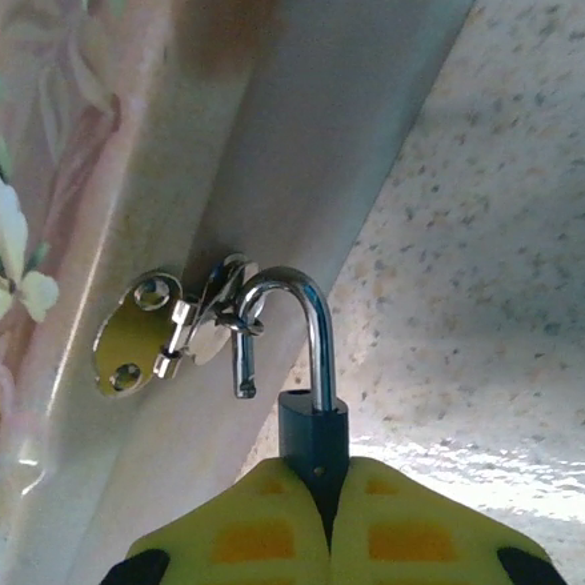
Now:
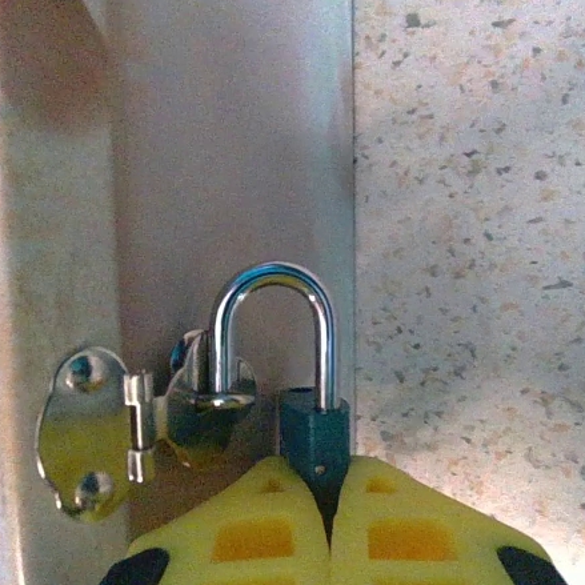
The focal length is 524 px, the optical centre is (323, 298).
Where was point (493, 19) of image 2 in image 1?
out of view
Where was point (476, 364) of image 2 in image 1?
[486, 217]
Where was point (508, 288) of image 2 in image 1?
[540, 154]
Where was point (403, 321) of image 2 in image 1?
[428, 162]
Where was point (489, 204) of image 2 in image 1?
[551, 67]
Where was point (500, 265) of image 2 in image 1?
[540, 130]
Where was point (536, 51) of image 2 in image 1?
out of view
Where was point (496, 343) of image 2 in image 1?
[511, 202]
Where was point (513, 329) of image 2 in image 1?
[531, 193]
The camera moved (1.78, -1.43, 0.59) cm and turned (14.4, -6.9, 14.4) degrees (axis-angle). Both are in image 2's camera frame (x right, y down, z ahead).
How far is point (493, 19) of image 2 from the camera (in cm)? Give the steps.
In image 1: out of view, so can't triangulate
Depth by eye ≈ 11.0 cm
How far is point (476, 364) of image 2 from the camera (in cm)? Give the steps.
In image 1: (486, 217)
Lens distortion: small
Corrected for the turn = (486, 217) rotated by (-14.4, 6.9, -14.4) degrees = (545, 300)
Shift in x = 545 - 476 = 69 px
Pixels from centre = 545 - 323 = 222 px
Depth = (focal length × move right - pixels from centre × move ahead) / shift = (524 × 1.78 - 222 × 0.59) / 69 = (932.72 - 130.98) / 69 = 801.74 / 69 = 11.6 cm
